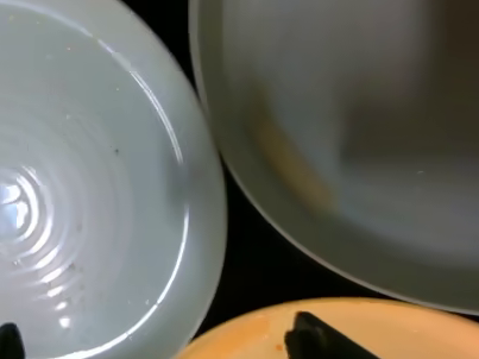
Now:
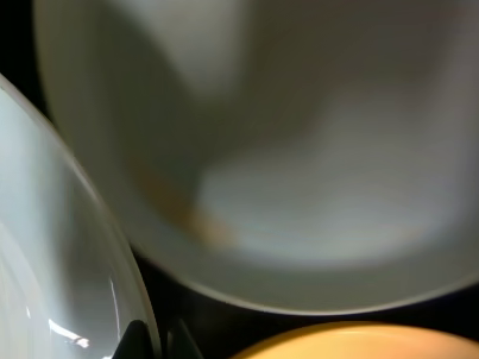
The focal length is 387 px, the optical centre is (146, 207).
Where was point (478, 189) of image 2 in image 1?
out of view
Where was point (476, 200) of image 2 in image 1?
out of view
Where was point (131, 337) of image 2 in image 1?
on the gripper
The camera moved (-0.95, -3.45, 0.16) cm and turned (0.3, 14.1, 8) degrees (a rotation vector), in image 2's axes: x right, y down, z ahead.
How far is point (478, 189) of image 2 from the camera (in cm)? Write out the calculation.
Match in image 1: out of view, so can't triangulate
Depth by eye ≈ 15.3 cm
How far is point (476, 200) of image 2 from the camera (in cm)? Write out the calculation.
Match in image 1: out of view, so can't triangulate
Depth by eye ≈ 15.4 cm
